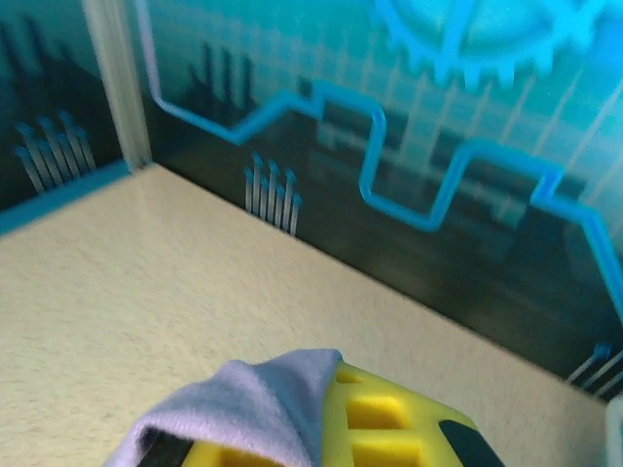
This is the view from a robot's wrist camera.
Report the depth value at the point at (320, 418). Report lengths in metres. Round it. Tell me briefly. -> The camera sees the point at (320, 418) at a depth of 0.06 m.
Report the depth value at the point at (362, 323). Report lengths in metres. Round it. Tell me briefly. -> The camera sees the point at (362, 323) at a depth of 0.59 m.
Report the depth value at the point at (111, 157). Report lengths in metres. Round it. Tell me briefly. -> The camera sees the point at (111, 157) at a depth of 0.84 m.
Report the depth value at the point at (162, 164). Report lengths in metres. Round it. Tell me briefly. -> The camera sees the point at (162, 164) at a depth of 0.86 m.
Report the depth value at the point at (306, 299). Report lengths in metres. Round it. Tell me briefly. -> The camera sees the point at (306, 299) at a depth of 0.62 m.
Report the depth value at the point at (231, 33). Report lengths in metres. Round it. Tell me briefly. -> The camera sees the point at (231, 33) at a depth of 0.58 m.
